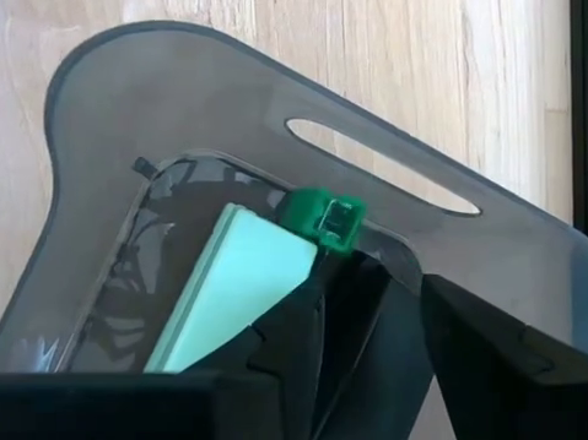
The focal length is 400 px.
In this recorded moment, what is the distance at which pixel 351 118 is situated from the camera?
0.274ft

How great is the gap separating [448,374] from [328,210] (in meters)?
0.061

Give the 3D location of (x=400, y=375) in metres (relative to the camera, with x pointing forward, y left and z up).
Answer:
(0.122, -0.034, -0.049)

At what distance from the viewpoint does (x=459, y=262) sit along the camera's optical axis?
0.124 metres

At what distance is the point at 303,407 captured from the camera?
0.076m

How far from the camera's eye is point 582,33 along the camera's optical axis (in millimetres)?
184

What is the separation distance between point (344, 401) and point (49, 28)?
15.6 cm

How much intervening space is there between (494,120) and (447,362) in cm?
14.0

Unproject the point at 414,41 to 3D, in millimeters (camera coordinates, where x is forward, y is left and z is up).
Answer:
(173, -54, 80)

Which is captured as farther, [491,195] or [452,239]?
[452,239]

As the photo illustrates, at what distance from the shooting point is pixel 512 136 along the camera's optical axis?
0.184m

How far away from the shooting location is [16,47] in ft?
0.467

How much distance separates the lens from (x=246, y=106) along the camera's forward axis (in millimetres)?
96

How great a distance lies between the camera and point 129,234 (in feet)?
0.487

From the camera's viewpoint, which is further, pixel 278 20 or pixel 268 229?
pixel 278 20

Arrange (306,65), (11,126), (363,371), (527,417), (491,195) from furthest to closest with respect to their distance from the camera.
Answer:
(306,65)
(11,126)
(363,371)
(491,195)
(527,417)

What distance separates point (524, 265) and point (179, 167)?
12.0 centimetres

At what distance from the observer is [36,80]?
5.65 inches

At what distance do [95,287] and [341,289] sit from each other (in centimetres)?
8.7

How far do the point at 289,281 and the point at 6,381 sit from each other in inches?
3.36

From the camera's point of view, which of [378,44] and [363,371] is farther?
[378,44]

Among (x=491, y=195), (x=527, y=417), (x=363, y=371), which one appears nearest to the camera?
(x=527, y=417)

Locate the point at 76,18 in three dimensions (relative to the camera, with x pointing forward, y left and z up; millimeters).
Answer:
(146, 75, 70)
